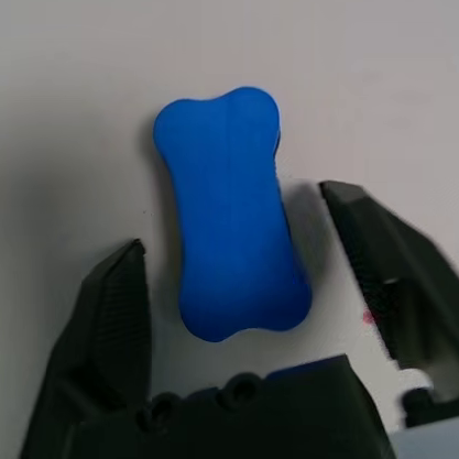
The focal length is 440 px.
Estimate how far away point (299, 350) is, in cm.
15.4
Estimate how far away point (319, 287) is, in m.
0.156
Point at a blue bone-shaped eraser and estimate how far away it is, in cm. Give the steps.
Position in the image: (229, 218)
Edges: (209, 99), (250, 329)
Size in pixels = sqrt((250 - 209)^2 + (329 - 99)^2) = 234 px
True size: about 7.3 cm
Distance from the camera = focal length * true size / size in pixels = 440 * 7.3 / 234 = 13.7 cm
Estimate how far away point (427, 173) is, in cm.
15.9
